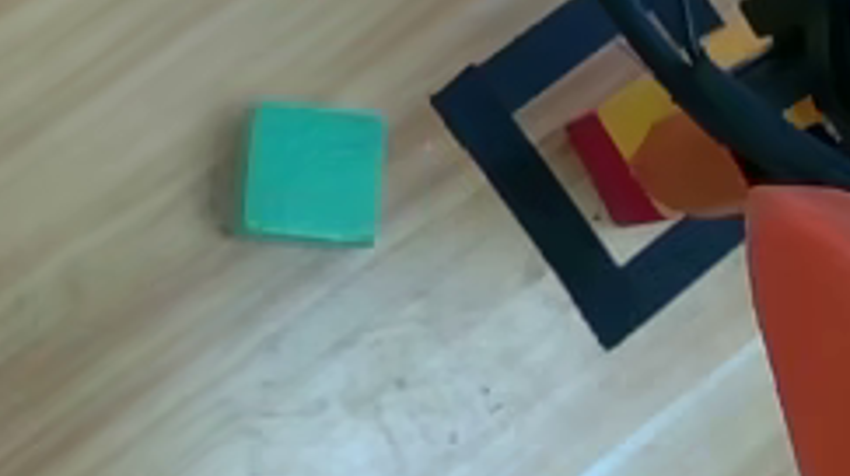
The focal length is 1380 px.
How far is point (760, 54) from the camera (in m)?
0.329
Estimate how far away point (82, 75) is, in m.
0.445
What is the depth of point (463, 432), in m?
0.449
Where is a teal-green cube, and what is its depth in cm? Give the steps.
Pixel: (306, 176)
Edge pixels: (242, 169), (382, 179)
Size in the image = sqrt((382 - 242)**2 + (179 - 169)**2) = 140 px
Real size ~ 4.2 cm
Distance = focal length * real size / size in the image = 1380 * 4.2 / 140 = 41.4 cm
